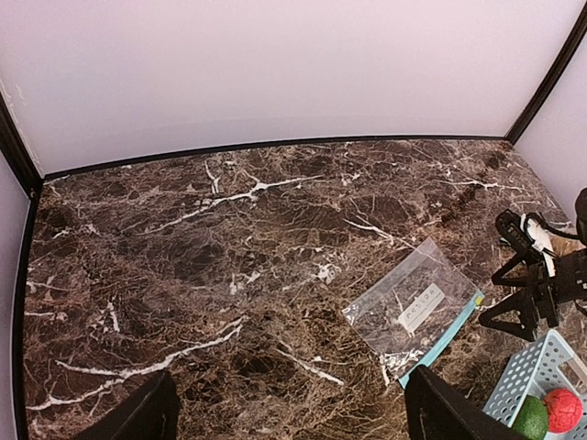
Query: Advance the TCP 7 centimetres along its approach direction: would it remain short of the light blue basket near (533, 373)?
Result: yes
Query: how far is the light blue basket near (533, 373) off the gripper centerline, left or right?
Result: 28.3 centimetres right
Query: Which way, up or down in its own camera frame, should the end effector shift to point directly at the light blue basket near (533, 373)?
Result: down
